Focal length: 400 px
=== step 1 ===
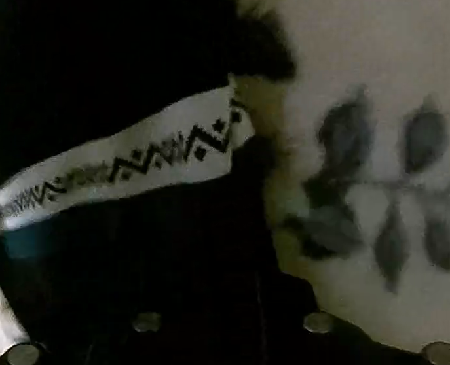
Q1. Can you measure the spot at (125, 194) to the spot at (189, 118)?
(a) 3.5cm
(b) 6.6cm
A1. a

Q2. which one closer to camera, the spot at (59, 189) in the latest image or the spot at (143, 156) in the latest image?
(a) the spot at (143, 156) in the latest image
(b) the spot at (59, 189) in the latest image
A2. a

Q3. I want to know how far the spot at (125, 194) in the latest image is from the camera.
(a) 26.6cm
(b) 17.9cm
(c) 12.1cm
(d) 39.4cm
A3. c

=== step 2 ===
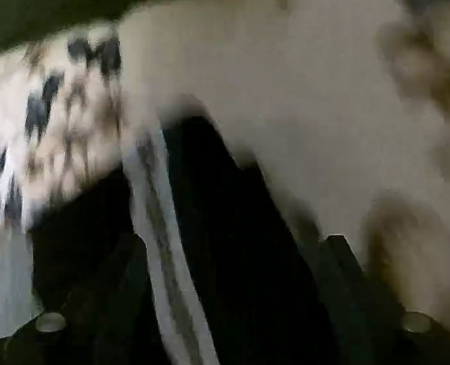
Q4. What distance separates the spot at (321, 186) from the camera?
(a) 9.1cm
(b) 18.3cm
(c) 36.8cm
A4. b

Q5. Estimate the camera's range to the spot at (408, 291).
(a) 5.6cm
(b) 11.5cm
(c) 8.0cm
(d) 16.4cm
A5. d

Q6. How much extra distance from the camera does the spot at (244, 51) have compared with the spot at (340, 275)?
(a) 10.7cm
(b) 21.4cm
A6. a

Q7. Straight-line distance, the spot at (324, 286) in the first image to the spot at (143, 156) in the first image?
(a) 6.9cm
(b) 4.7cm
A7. a

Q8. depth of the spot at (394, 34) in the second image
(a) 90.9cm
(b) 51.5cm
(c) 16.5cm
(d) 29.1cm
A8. c

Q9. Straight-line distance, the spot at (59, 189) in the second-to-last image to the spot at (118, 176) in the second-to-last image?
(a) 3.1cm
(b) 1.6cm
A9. a

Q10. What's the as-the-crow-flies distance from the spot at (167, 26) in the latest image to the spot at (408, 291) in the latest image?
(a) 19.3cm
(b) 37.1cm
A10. a

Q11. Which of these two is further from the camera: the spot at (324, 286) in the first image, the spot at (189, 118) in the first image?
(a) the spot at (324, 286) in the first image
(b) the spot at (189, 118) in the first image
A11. a

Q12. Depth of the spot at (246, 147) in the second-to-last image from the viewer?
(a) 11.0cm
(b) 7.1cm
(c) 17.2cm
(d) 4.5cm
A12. a

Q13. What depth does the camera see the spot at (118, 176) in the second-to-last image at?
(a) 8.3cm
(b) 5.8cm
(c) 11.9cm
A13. c

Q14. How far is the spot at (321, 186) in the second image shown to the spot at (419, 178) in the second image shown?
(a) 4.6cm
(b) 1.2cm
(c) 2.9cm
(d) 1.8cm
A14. a

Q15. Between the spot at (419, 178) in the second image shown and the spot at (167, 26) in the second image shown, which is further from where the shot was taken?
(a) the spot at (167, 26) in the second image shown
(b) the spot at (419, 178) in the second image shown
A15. a

